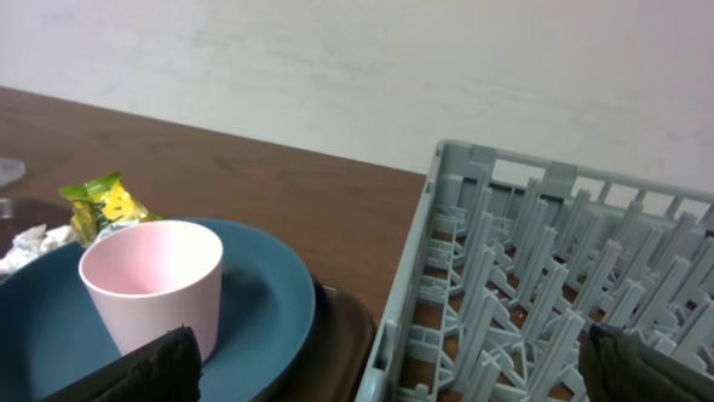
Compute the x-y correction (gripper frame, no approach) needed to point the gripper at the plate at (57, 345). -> 218mm to the left, then 115mm down
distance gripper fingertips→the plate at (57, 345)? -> around 277mm
